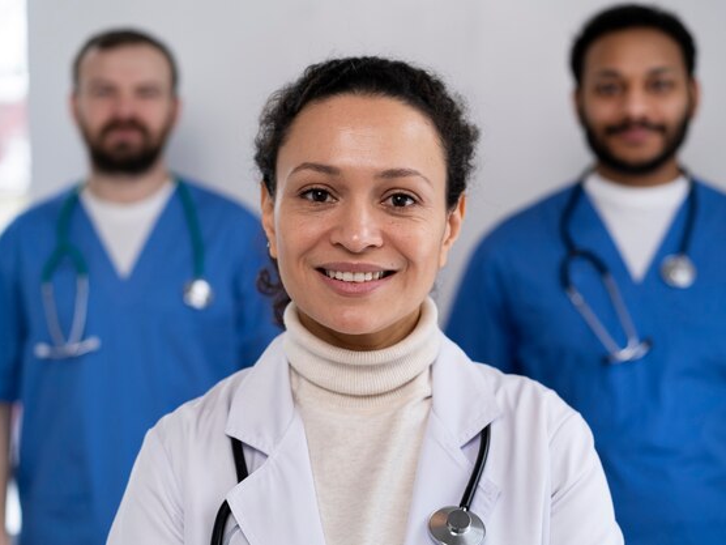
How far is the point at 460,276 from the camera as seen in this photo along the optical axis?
2557mm

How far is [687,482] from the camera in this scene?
1974mm

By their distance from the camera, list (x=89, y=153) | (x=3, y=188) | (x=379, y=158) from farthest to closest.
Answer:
(x=3, y=188) → (x=89, y=153) → (x=379, y=158)

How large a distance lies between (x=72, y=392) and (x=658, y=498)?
1.14 metres

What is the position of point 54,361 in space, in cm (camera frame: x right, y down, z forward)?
(-62, 18, 224)

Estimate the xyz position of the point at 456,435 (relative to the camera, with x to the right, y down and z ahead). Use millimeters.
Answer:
(97, 169, 1154)

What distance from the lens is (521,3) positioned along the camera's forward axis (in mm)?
2518

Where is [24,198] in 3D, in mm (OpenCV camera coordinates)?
(-886, -195, 2909)

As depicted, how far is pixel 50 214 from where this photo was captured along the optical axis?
2357 mm

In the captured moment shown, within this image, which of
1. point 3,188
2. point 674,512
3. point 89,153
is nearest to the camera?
point 674,512

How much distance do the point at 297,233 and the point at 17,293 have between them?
136 cm

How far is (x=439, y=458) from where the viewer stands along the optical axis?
113cm

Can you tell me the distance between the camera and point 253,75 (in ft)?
8.57

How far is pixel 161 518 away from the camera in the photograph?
1.11 m

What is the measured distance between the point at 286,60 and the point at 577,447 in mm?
1671

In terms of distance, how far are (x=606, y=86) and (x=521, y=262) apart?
1.28ft

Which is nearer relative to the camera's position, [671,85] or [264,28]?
[671,85]

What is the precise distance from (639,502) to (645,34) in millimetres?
901

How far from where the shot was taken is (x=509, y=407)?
117 centimetres

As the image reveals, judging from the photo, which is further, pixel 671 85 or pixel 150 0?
pixel 150 0

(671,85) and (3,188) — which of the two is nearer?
(671,85)

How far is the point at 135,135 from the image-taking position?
2.35 metres

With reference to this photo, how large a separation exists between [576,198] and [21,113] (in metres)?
1.50
